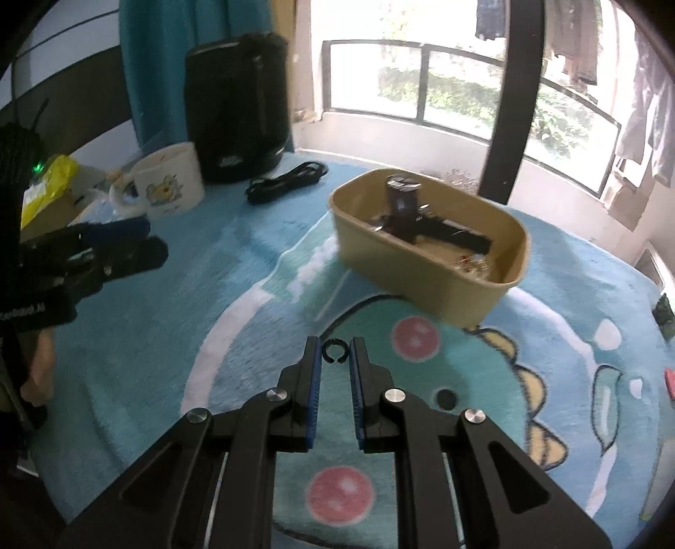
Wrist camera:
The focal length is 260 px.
The depth of pixel <364, 348> is 10.8 centimetres.
The depth of pixel <415, 415> is 6.7 centimetres.
The depth of pixel <179, 386> is 14.5 centimetres.
The depth of pixel <410, 389> is 14.7 centimetres.
The depth of pixel <357, 501> is 10.0 centimetres.
